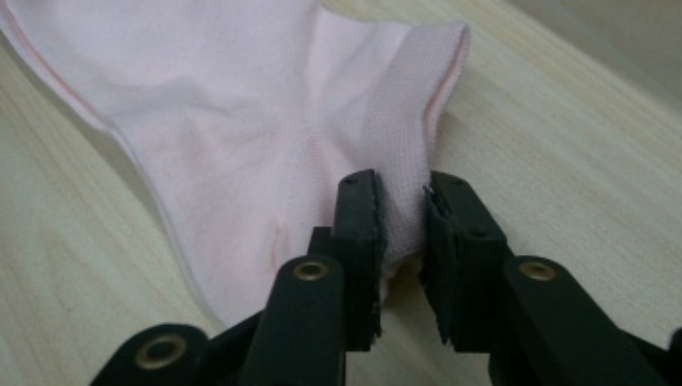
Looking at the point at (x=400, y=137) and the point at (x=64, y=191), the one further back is the point at (x=64, y=191).
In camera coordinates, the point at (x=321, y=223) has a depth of 99 mm.
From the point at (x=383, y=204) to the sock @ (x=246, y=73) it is 62 mm.
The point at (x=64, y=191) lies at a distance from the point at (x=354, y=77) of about 98 mm.
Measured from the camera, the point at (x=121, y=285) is 123 mm away.
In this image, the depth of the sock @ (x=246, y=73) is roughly 125 mm.
